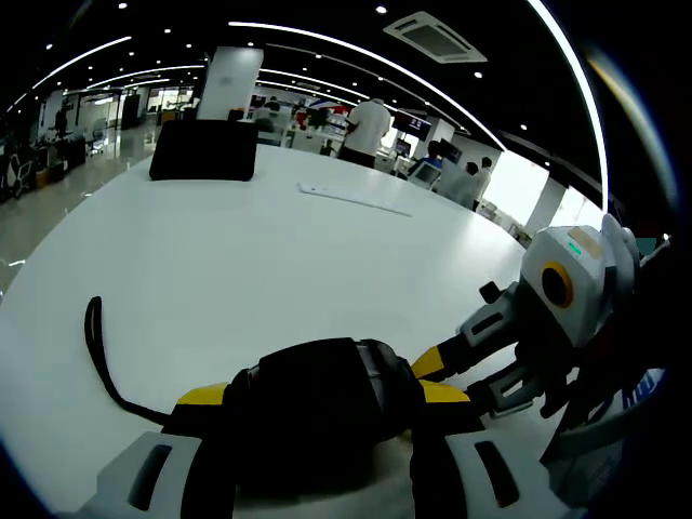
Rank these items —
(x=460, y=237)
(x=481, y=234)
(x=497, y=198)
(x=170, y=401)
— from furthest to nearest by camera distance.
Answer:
(x=497, y=198) → (x=481, y=234) → (x=460, y=237) → (x=170, y=401)

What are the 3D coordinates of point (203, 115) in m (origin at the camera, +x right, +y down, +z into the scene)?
(-2.689, -3.275, 3.379)

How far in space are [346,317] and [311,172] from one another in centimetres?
49.3

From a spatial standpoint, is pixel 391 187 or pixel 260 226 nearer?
pixel 260 226

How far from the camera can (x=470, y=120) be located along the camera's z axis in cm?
414.8

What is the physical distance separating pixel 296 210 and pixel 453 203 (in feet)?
3.31

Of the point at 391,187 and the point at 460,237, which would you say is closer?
the point at 460,237

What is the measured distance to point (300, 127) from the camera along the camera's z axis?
9.189 ft

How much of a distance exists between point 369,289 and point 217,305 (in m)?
0.16

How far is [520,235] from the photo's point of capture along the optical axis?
3863mm

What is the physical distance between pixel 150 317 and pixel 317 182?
46.9 centimetres

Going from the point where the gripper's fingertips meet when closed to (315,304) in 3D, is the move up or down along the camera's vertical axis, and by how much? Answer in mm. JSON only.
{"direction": "up", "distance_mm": 29}

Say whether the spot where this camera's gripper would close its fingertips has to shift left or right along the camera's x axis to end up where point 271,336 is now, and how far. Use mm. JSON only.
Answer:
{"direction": "left", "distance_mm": 51}

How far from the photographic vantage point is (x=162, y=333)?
13.5cm

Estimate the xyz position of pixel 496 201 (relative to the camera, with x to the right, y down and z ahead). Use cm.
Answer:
(414.0, -180.5, 455.3)

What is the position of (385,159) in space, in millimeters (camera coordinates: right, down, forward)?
(830, -1810, 3296)

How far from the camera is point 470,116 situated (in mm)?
3764

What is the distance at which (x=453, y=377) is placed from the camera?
185 millimetres

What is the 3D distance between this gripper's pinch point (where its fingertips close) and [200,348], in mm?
102

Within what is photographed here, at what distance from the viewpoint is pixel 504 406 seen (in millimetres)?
98

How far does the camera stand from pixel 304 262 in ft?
0.84

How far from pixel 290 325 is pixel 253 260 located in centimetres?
9.0

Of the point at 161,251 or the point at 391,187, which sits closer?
the point at 161,251

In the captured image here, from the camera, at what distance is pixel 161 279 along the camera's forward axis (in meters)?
0.17

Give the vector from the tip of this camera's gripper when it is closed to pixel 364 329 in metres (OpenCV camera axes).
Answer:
(0.025, -0.007, 0.090)

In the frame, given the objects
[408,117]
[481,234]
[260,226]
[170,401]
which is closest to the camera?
[170,401]

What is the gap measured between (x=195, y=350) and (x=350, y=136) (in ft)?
9.33
